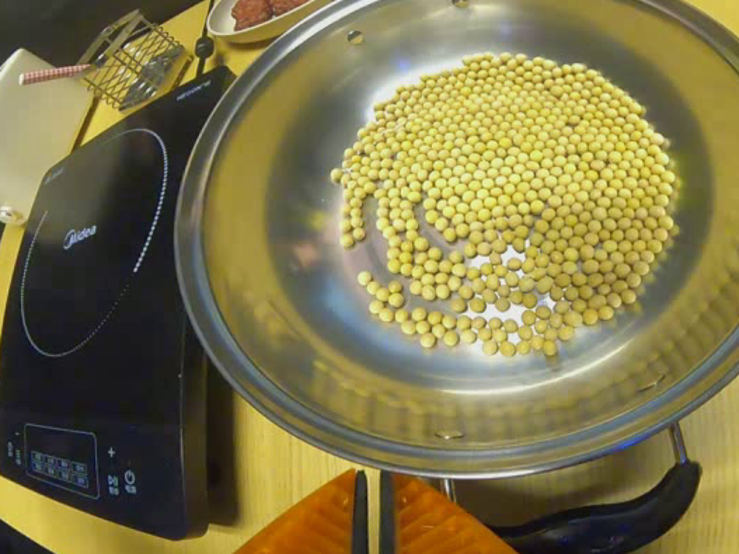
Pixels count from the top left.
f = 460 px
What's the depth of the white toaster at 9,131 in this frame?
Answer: 374 millimetres
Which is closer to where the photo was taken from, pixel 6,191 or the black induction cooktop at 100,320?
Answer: the black induction cooktop at 100,320
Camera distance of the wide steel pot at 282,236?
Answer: 218 millimetres
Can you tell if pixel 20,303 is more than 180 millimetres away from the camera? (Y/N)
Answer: Y
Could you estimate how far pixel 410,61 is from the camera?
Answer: 234 millimetres
